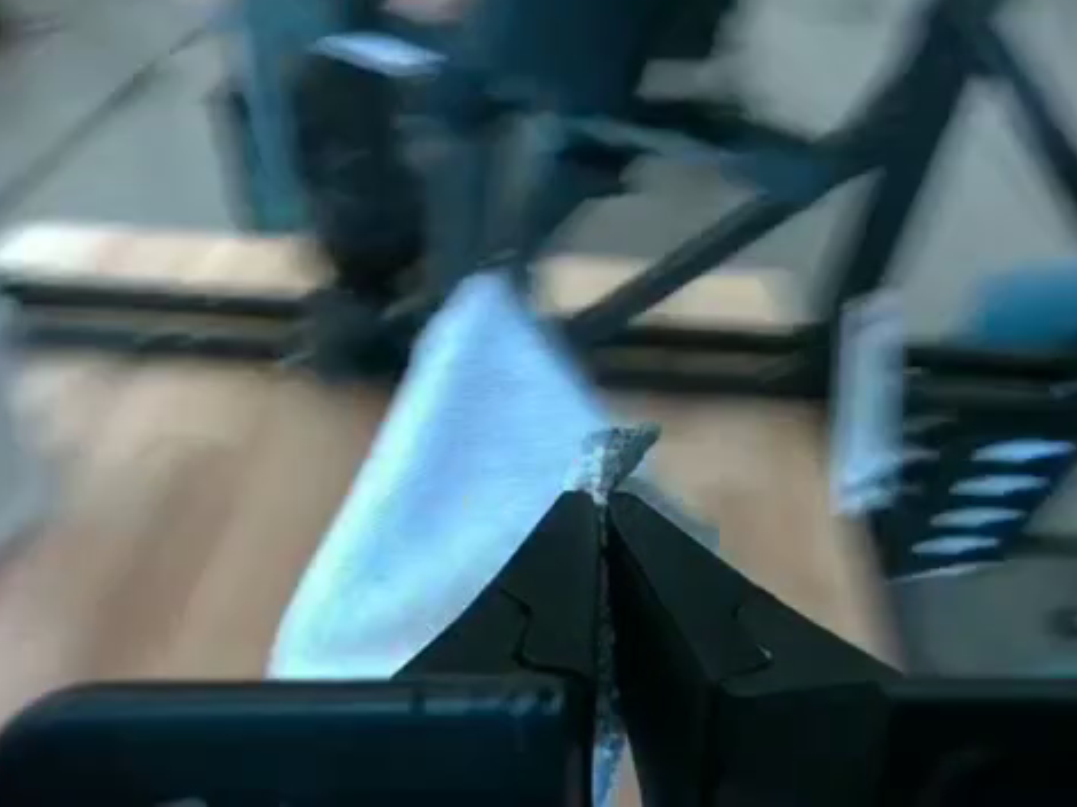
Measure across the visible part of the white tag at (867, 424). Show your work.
Actual span ≈ 15.4 cm
Edges: (865, 512), (870, 297)
Span in pixels = sqrt((870 - 865)^2 + (512 - 297)^2) = 215 px
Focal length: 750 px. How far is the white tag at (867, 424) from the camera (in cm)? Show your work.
Distance from the camera = focal length * actual span / span in pixels = 750 * 15.4 / 215 = 53.7 cm
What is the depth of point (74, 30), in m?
3.586
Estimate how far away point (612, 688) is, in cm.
9.0
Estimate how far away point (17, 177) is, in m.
2.549
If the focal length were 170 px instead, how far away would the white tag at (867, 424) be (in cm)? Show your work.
Distance from the camera = focal length * actual span / span in pixels = 170 * 15.4 / 215 = 12.2 cm
